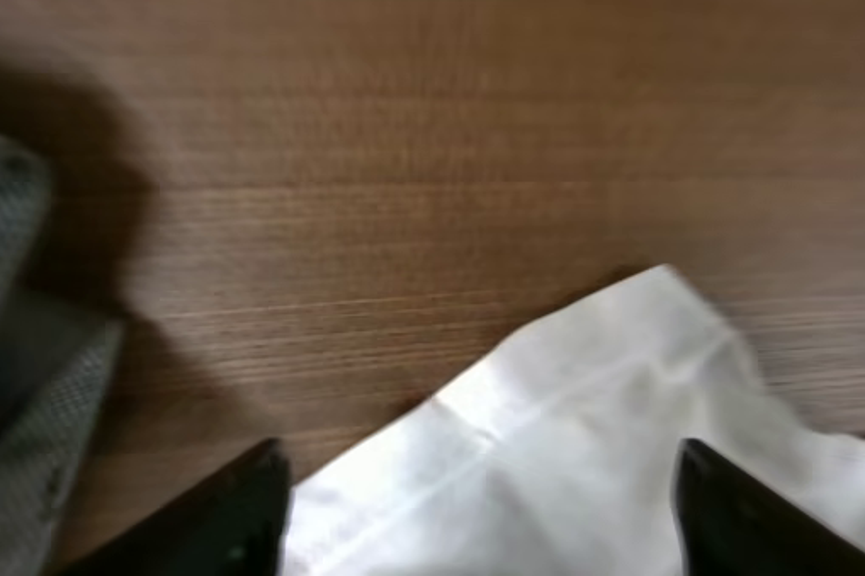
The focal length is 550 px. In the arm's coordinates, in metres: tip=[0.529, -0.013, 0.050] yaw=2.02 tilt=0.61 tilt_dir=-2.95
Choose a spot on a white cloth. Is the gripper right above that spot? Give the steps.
White cloth: pixel (510, 483)
Going straight down, the gripper lands at: (443, 418)
Offset right in the picture ~ 0.020 m
Offset up in the picture ~ -0.018 m
Picture right, in the arm's axes = (cos(yaw), sin(yaw)) = (cos(2.02), sin(2.02)) = (-0.434, 0.901)
Picture up, in the arm's axes = (-sin(yaw), cos(yaw)) = (-0.901, -0.434)
Move = offset right * picture right + offset up * picture up = 0.020 * (-0.434, 0.901) + (-0.018) * (-0.901, -0.434) = (0.008, 0.026) m
Goal = tip + move = (0.529, -0.013) + (0.008, 0.026) = (0.537, 0.013) m
Length of the move = sqrt(0.008**2 + 0.026**2) = 0.027 m
Lined up (within 0.02 m)? 0.027 >= 0.02, so no
